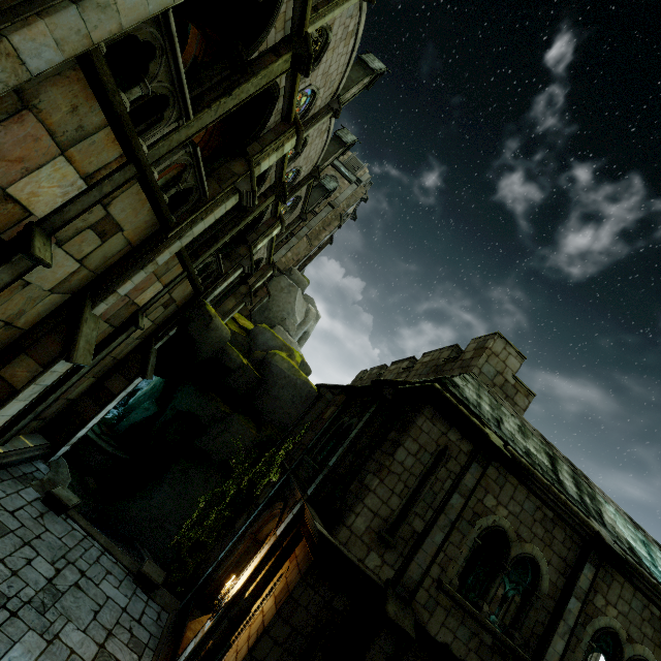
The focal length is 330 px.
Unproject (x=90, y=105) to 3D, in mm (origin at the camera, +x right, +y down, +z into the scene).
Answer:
(-3934, -3680, 5414)

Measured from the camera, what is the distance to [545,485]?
8234 mm

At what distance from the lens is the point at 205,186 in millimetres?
9297

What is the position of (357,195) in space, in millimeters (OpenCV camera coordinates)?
(3082, -15178, 37219)

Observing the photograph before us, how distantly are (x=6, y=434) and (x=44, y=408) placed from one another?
1.12 meters

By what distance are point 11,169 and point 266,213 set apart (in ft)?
37.7

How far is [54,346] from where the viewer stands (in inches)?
323

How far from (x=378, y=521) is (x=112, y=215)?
364 inches

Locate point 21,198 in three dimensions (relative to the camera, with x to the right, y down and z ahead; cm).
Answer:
(-526, -224, 562)

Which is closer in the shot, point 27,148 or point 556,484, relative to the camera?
point 27,148

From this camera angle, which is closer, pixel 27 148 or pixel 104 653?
pixel 27 148

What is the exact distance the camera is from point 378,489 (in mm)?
7652

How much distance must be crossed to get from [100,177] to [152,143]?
50.5 inches

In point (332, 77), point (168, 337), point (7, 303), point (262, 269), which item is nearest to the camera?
point (7, 303)

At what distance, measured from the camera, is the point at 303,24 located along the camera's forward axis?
8211 mm

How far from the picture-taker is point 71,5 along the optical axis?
3896mm

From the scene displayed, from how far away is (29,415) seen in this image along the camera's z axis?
1046 centimetres

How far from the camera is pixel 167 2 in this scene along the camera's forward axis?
4699 mm

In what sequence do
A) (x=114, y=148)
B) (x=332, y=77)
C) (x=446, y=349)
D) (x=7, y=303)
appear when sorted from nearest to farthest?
(x=114, y=148), (x=7, y=303), (x=446, y=349), (x=332, y=77)

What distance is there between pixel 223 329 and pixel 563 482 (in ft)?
46.9

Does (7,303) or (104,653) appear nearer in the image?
(7,303)

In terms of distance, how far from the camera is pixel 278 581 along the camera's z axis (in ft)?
26.2

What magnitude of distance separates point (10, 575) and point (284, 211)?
2646cm
